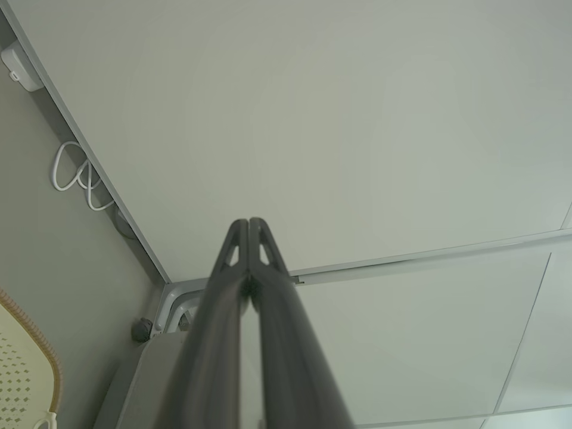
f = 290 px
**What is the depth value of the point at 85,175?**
around 28.1 in

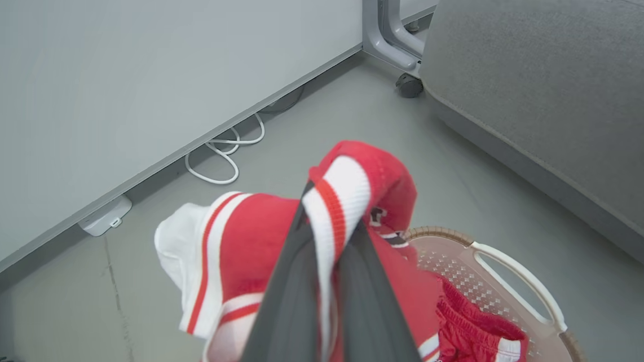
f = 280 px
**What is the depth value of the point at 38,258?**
around 22.0 in

